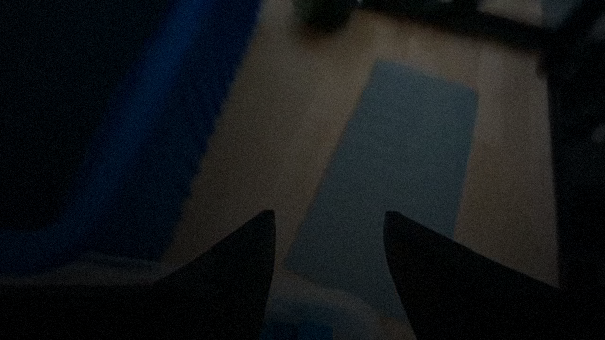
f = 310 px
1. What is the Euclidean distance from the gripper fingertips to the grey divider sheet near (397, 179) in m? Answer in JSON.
{"result_m": 0.34}
